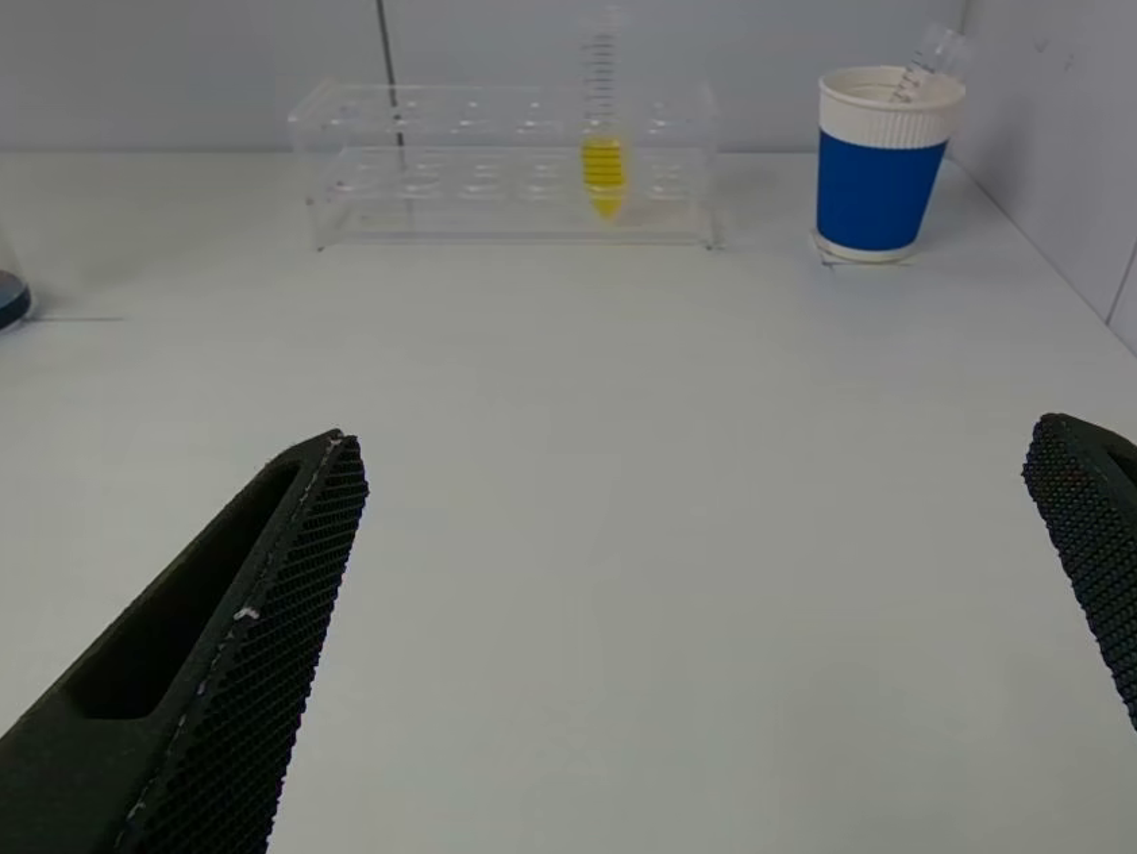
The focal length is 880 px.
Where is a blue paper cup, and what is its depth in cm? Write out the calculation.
Pixel: (882, 135)
Opposite edges: (886, 261), (892, 66)
Apparent span = √((892 - 886)² + (261 - 66)²) = 195 px
Actual span ≈ 10.9 cm
Distance = focal length · actual span / apparent span = 880 · 10.9 / 195 = 49.2 cm
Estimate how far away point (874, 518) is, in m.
0.332
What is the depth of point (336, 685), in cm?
26.8
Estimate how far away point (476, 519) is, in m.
0.328
